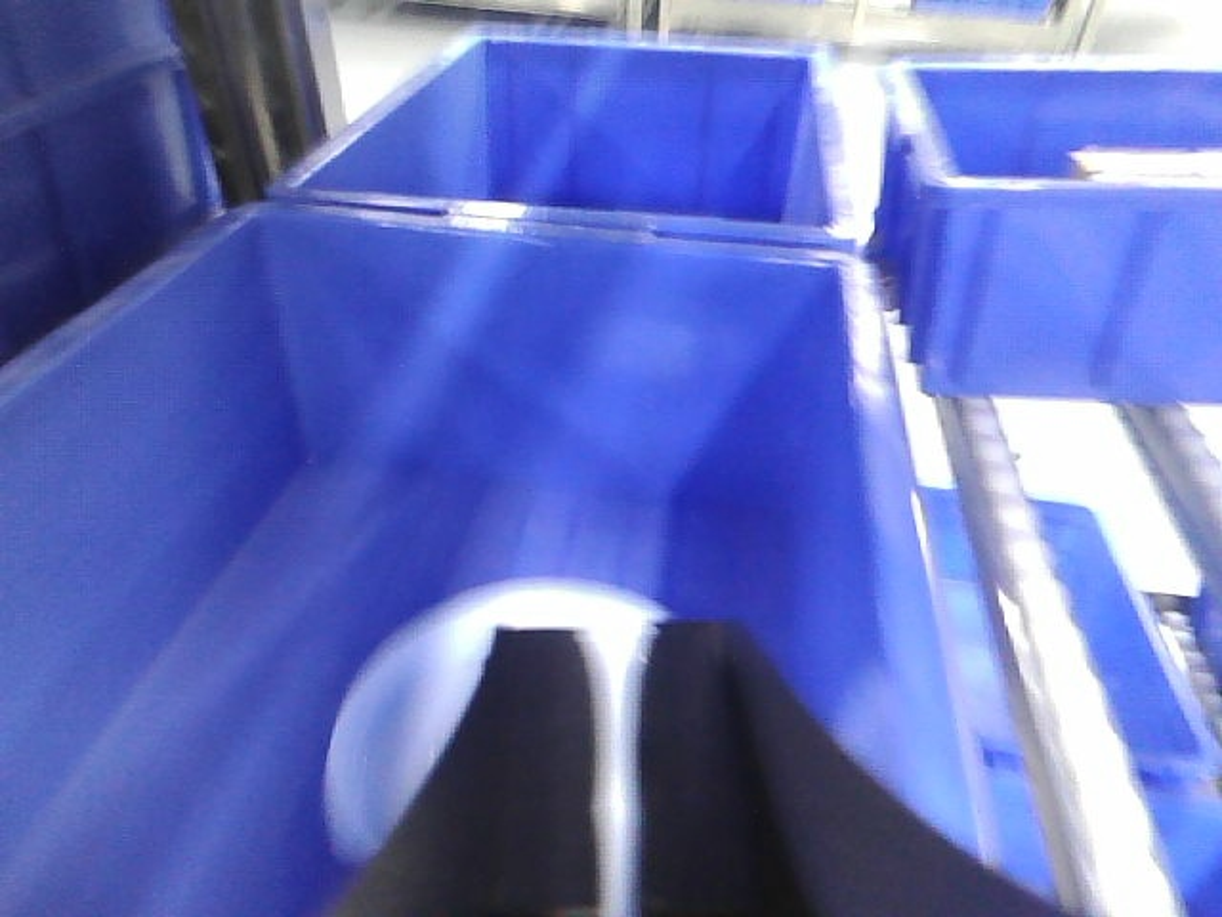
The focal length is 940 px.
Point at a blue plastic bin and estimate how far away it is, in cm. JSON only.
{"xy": [701, 142], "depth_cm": 95.0}
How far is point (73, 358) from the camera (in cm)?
39.4
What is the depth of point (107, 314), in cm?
42.1
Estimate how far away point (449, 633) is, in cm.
42.8
